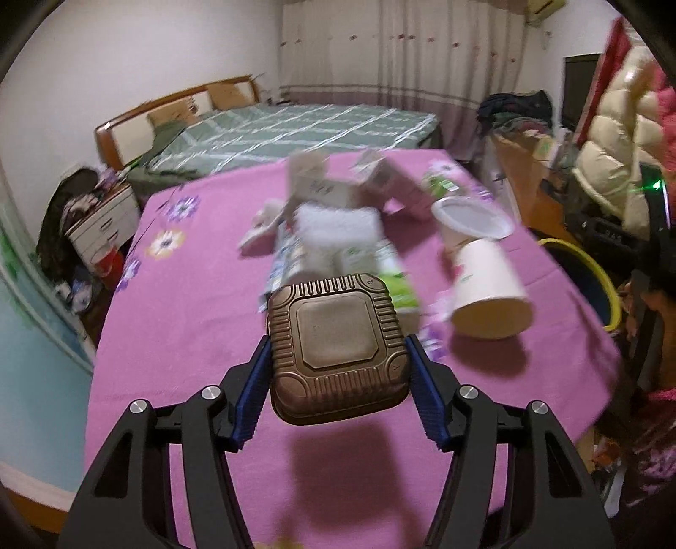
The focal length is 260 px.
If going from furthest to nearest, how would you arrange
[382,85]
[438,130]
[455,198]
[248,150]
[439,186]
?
1. [382,85]
2. [438,130]
3. [248,150]
4. [439,186]
5. [455,198]

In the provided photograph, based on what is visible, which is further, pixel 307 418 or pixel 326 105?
pixel 326 105

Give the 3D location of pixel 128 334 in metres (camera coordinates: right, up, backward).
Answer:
(-0.230, -0.062, -0.217)

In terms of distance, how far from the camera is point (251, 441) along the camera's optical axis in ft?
0.506

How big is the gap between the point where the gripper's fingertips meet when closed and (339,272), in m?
0.095

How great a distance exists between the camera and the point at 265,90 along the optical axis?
2603 millimetres

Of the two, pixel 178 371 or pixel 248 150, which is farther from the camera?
pixel 248 150

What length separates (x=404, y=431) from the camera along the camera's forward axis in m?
0.158

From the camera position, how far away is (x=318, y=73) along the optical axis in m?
2.519

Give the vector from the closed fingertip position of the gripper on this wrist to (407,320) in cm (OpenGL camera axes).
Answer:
(4.9, 0.6, -4.0)

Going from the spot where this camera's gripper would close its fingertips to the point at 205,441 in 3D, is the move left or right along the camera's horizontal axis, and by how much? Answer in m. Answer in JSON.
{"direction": "left", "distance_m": 0.034}

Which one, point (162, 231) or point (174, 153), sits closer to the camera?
point (162, 231)

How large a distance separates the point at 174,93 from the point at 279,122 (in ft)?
3.853

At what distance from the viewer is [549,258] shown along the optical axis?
281 mm

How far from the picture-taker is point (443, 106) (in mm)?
2227

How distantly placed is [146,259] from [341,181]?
0.292 meters

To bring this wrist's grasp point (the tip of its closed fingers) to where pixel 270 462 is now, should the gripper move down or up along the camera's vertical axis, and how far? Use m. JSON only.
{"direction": "down", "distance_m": 0.093}

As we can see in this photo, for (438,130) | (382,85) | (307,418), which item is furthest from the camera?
(382,85)

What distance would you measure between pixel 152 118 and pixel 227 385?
2.452 m

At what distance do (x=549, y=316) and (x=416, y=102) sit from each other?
3040 mm

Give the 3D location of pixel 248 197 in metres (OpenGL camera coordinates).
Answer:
(-0.141, 0.133, -0.393)

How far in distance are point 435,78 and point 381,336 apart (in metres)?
3.158

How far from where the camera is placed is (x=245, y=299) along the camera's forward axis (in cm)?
25.1

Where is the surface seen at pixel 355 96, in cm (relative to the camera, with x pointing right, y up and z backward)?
(25.4, 221.0, -257.8)

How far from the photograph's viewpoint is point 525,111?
1394mm

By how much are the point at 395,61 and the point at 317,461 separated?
3.312 metres

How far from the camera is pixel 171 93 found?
1576 mm
